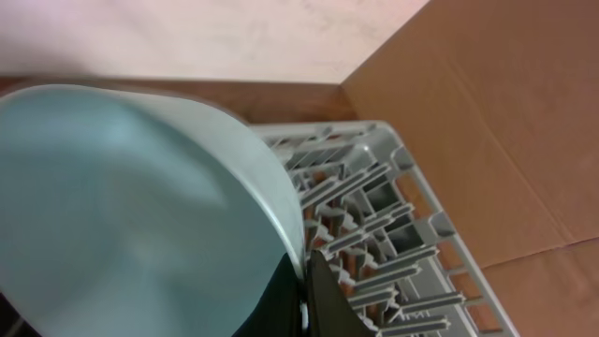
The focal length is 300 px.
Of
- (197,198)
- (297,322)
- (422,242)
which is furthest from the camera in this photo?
(422,242)

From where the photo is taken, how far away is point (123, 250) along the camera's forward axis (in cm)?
13.4

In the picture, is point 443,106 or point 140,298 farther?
point 443,106

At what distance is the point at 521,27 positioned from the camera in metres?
0.415

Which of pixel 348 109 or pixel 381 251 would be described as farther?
pixel 348 109

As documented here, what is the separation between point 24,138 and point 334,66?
1.597 ft

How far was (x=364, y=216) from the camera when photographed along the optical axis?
0.419 meters

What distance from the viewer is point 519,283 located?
0.465 m

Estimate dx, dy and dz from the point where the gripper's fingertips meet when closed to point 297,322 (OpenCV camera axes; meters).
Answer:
(0.000, -0.003, -0.033)

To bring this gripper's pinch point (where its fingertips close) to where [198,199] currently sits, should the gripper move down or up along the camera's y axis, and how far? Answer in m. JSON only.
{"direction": "up", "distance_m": 0.021}

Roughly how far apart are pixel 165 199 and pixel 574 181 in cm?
51.0

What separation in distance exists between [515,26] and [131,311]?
1.771 feet

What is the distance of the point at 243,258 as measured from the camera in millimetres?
129

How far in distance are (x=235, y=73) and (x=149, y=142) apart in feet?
1.022

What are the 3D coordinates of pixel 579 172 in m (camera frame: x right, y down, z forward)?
(0.376, 0.007, 0.400)

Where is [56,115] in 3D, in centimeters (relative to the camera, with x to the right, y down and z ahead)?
(-7.7, -1.7, 9.7)

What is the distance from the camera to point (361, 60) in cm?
56.0

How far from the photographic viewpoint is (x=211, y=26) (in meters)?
0.301

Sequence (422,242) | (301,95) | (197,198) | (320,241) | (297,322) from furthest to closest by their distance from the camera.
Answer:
1. (301,95)
2. (422,242)
3. (320,241)
4. (197,198)
5. (297,322)

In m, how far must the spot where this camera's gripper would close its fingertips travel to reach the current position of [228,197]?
0.044

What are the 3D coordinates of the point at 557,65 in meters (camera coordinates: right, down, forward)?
(0.344, -0.134, 0.397)

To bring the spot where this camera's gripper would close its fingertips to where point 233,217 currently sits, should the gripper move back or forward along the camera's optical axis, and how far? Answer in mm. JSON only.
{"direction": "forward", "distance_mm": 30}

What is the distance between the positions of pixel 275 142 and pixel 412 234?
24.0 cm

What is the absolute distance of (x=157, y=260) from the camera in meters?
0.137

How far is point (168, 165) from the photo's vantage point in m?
0.122

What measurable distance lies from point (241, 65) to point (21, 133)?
0.319 meters

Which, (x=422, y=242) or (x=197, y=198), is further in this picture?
(x=422, y=242)
